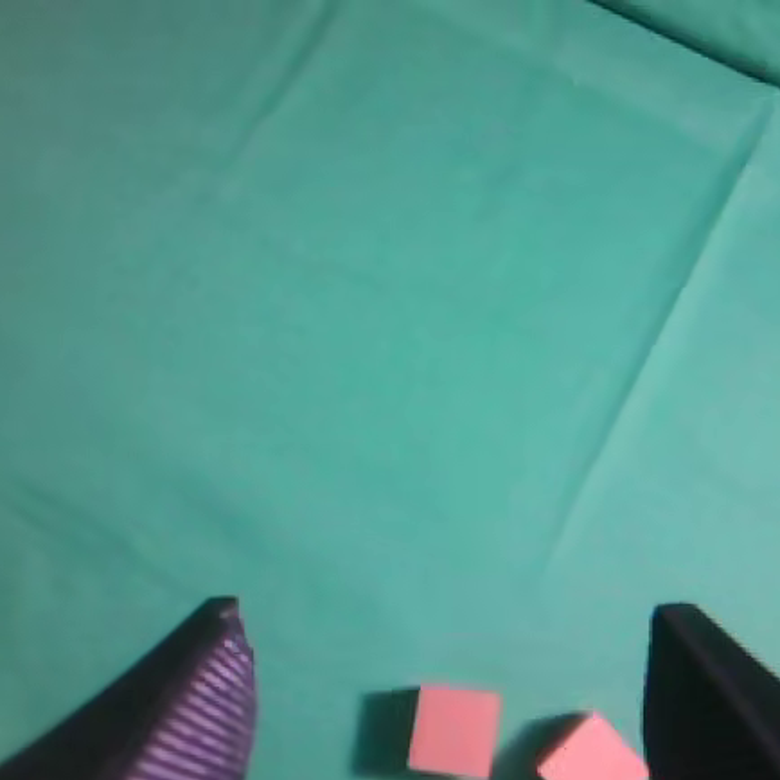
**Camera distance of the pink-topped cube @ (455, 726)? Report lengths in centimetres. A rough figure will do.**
32 cm

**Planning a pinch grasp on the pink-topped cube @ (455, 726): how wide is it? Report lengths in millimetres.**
29 mm

